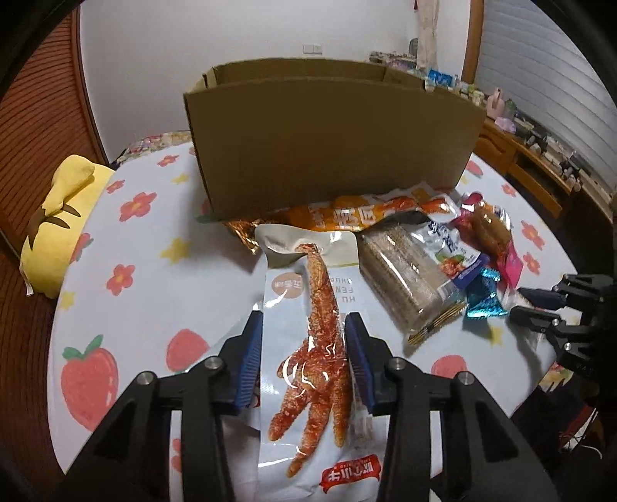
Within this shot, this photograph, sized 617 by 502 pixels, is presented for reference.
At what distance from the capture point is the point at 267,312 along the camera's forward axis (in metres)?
0.125

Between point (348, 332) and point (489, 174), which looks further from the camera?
point (489, 174)

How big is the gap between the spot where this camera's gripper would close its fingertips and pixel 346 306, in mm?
26

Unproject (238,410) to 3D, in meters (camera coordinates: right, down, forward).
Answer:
(-0.023, 0.051, 0.064)

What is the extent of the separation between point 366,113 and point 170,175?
25.5 cm

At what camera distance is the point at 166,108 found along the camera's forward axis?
1.404 metres

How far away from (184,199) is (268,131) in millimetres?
136

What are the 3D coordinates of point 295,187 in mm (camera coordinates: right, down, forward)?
(-10, -62, 206)

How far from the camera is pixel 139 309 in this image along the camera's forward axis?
0.492ft

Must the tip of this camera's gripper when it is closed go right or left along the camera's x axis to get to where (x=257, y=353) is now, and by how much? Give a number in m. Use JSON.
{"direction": "left", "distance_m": 0.022}

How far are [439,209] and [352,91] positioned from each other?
5.47 inches

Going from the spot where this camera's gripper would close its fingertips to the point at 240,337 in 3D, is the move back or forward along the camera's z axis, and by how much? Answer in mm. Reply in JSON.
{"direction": "back", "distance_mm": 33}

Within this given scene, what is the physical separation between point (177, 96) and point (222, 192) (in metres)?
1.958

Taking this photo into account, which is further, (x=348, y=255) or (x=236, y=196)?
(x=236, y=196)

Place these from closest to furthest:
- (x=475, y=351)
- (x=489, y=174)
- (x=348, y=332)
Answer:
(x=348, y=332)
(x=475, y=351)
(x=489, y=174)

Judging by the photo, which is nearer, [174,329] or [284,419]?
[284,419]

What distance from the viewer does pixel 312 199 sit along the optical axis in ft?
0.736

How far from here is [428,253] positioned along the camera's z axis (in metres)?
0.179

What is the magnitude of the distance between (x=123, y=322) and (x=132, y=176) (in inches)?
9.78

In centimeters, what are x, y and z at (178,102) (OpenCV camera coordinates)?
(-103.8, -124.2, 141.8)

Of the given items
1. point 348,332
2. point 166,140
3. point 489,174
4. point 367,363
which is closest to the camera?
point 367,363

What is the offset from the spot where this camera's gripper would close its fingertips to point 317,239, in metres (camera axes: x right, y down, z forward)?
(0.007, -0.046, 0.032)

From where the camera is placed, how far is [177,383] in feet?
0.220

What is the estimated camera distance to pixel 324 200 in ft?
0.753

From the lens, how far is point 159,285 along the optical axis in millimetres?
165

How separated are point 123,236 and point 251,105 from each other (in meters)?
0.187

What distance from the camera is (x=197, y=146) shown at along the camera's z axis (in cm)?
14.8
